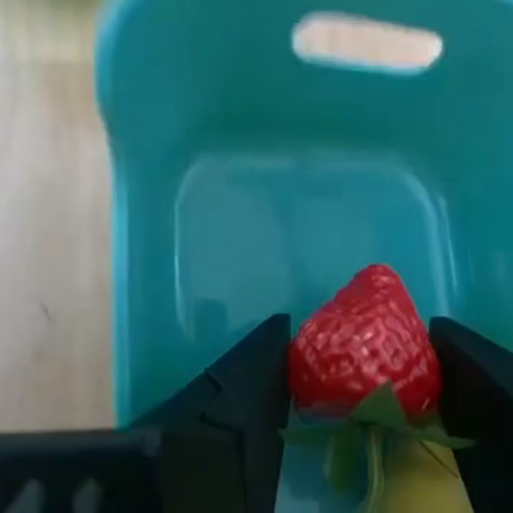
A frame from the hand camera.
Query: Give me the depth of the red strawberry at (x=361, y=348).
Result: 83 millimetres.
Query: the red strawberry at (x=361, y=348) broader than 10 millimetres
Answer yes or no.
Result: Yes.
